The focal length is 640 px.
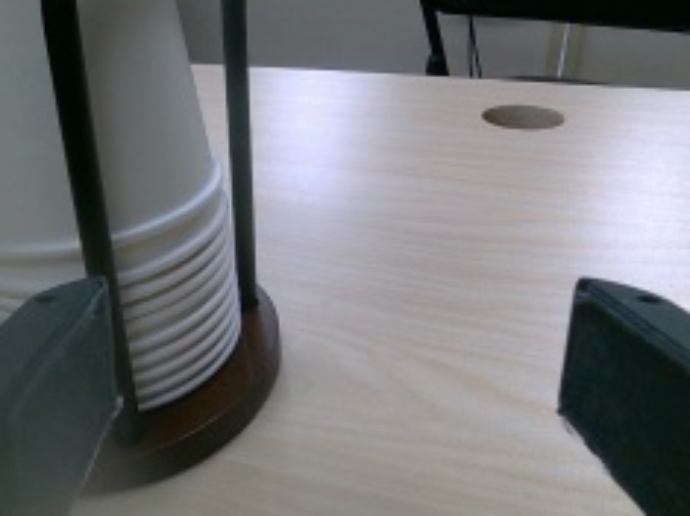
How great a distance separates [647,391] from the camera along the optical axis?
83 mm

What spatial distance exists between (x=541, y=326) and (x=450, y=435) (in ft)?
0.208

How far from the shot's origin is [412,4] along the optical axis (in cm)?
148.6

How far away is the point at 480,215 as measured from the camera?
11.67 inches

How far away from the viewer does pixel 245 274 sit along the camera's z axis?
0.674ft

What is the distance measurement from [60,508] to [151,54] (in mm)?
105

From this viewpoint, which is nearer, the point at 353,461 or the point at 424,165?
the point at 353,461

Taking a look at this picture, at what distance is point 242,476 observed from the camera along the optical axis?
165 millimetres

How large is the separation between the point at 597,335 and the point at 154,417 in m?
0.119

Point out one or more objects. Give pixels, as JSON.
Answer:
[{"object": "black wire holder", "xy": [148, 174]}]

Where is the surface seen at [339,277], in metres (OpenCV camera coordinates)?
(-0.003, 0.008, 0.251)

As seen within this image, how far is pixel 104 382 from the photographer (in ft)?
0.302

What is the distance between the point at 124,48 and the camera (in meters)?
0.138

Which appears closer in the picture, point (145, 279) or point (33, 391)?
point (33, 391)

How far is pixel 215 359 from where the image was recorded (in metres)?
0.185

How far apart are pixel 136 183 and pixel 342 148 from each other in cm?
23.3

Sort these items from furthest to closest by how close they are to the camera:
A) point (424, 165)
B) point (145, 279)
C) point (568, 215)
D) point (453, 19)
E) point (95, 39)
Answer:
point (453, 19) > point (424, 165) > point (568, 215) > point (145, 279) > point (95, 39)

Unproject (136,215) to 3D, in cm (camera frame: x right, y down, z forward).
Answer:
(-5.0, -1.0, 15.1)
